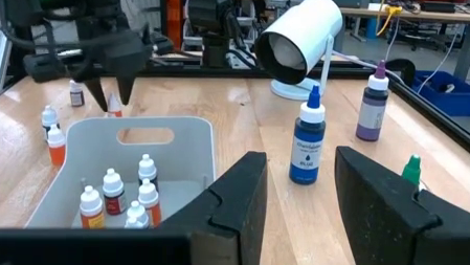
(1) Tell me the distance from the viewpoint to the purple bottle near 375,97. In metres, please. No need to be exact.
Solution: 0.45 m
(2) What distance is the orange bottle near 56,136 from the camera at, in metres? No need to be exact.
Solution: 0.37 m
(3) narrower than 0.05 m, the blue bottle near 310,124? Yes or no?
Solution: yes
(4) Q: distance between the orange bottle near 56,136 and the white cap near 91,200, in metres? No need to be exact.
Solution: 0.13 m
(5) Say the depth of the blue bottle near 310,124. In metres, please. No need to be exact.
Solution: 0.36 m
